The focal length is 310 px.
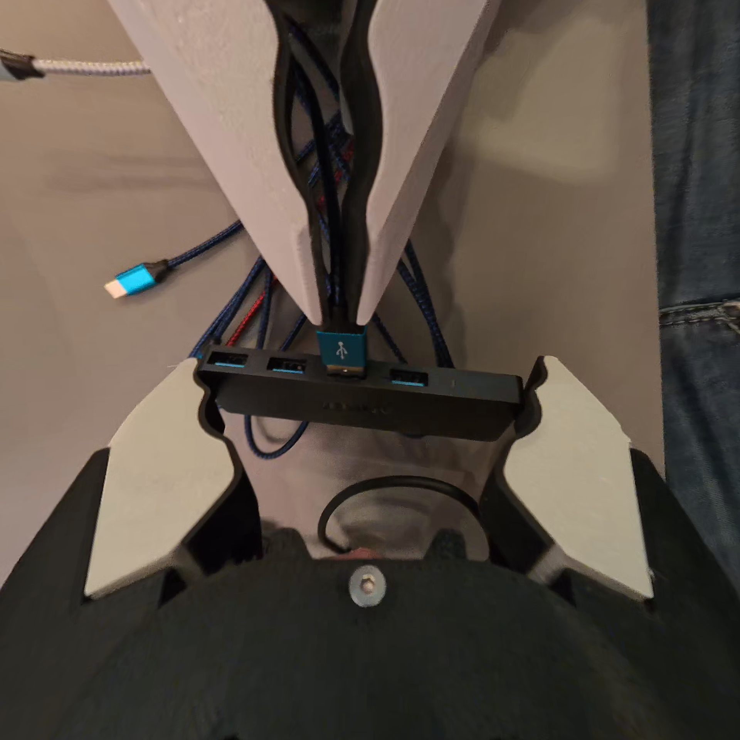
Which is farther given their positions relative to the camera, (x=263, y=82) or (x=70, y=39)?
(x=70, y=39)

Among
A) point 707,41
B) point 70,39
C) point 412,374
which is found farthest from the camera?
point 707,41

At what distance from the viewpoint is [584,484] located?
0.069 meters

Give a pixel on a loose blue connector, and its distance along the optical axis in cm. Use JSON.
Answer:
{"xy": [134, 280], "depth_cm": 14.3}

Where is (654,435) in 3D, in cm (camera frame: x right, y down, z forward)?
(15.4, 3.6, 16.9)

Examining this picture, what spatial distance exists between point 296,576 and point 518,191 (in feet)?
0.567

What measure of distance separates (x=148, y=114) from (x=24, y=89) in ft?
0.168

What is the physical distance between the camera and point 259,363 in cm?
10.6

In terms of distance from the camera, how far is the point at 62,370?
15.5cm

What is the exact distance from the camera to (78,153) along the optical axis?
0.453 feet

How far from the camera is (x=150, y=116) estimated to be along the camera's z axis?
0.447ft

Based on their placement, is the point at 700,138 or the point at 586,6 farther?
the point at 700,138

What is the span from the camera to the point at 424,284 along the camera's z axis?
0.149 meters

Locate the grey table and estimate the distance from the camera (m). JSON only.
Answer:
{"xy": [100, 180], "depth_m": 0.140}

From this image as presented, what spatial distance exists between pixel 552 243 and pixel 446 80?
0.124 meters

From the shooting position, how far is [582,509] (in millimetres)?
64

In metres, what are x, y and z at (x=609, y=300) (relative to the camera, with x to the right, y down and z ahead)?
(0.121, -0.035, 0.156)

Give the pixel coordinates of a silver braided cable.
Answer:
(92, 68)

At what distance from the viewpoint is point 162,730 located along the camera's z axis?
3.6 cm

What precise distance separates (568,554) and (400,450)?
114 millimetres

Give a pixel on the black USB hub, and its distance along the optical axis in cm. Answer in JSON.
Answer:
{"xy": [360, 400], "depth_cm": 10.6}
